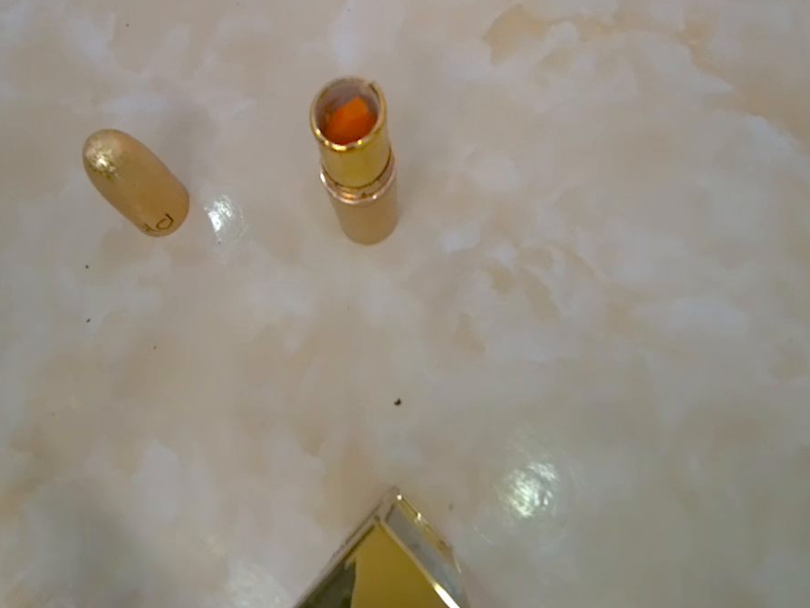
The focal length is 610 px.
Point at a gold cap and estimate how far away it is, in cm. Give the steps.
Pixel: (131, 178)
Endpoints: (90, 136), (179, 225)
Size in pixels = sqrt((179 - 90)^2 + (225 - 136)^2) = 126 px
Actual size ≈ 3.6 cm
Distance = focal length * actual size / size in pixels = 610 * 3.6 / 126 = 17.4 cm
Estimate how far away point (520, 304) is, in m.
0.175
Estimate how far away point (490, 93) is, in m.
0.187
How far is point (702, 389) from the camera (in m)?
0.165
